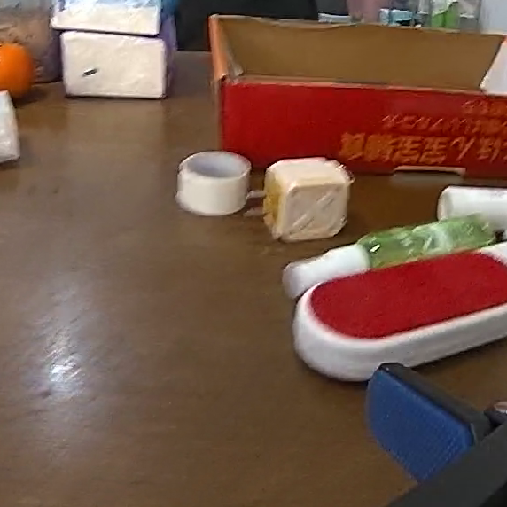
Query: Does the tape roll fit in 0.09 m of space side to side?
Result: yes
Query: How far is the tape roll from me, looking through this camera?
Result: 0.419 m
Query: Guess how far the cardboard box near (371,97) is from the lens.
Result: 0.447 m
